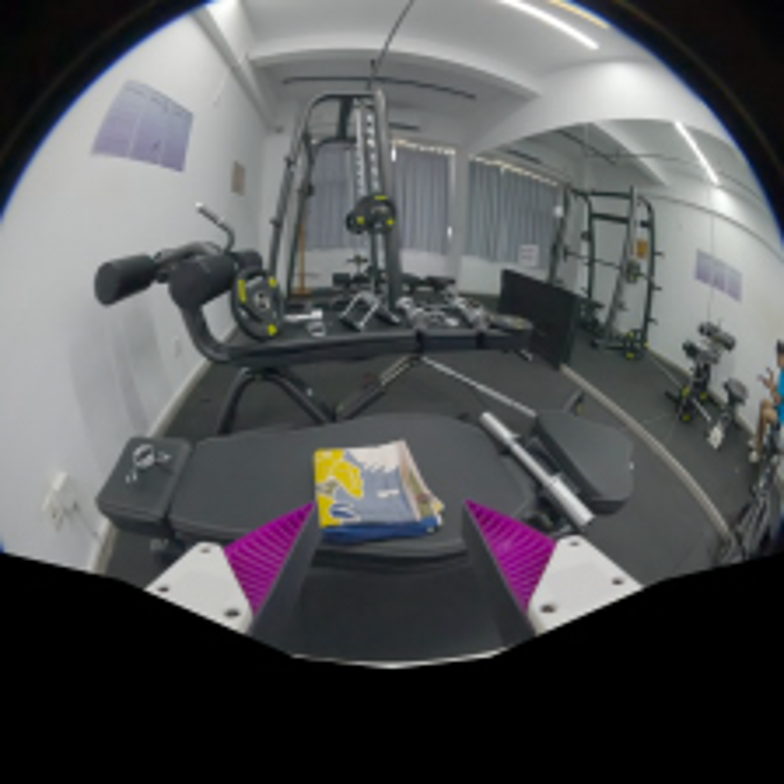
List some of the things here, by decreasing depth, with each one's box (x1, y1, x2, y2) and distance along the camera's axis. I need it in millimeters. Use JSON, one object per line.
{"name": "gray curtain", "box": [466, 161, 556, 266], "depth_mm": 4447}
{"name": "gray curtain", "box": [392, 147, 452, 256], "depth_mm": 4042}
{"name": "gray curtain", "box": [304, 144, 368, 252], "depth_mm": 3999}
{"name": "silver metal bar", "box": [480, 413, 595, 528], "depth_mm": 544}
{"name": "black weight bench", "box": [98, 413, 634, 570], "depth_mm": 473}
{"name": "folded yellow blue towel", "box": [315, 441, 444, 542], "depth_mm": 466}

